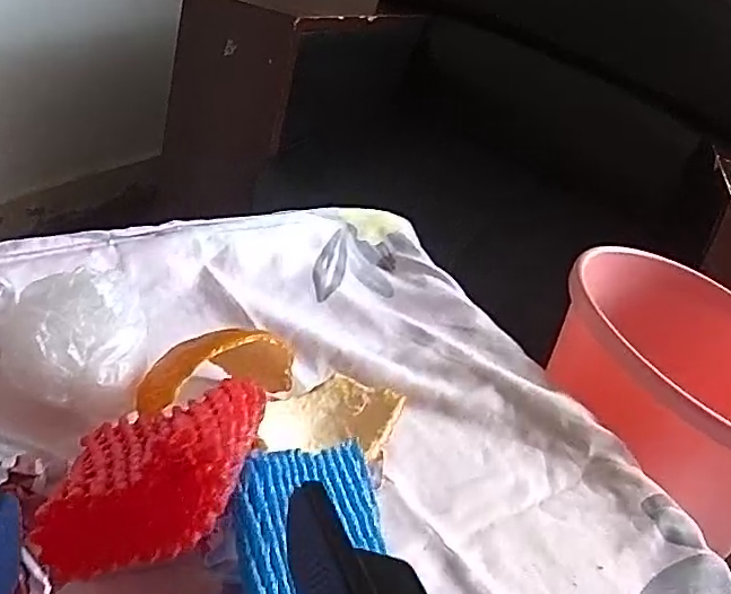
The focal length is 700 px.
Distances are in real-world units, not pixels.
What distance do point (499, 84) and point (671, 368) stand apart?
2.504ft

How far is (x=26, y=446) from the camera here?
0.790 feet

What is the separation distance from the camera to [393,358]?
0.361 metres

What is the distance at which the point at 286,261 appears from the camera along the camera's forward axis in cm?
39.9

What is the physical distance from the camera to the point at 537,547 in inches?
11.17

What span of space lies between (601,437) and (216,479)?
0.243 meters

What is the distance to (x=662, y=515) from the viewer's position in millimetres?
308

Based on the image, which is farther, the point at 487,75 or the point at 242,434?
the point at 487,75

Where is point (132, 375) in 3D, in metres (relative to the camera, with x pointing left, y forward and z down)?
(0.088, 0.254, 0.030)

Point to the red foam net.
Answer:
(154, 485)

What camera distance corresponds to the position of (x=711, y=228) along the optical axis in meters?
0.722

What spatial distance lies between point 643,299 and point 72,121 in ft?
3.636

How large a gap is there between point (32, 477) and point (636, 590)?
253mm

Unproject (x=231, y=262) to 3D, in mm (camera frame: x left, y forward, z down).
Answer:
(73, 377, -19)

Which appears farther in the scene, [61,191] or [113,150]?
[113,150]

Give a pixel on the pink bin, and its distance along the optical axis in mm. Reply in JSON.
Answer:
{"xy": [670, 387], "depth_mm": 349}

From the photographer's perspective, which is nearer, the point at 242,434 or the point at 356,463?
the point at 242,434

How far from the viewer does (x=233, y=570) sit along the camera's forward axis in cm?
22.0

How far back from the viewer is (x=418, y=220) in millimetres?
856
